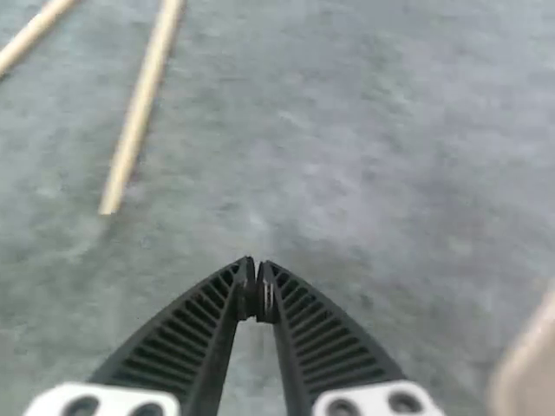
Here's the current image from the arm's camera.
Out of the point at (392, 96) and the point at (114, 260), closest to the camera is the point at (114, 260).
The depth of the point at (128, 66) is 18.4 cm.
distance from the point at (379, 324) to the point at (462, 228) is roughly 5.9 cm
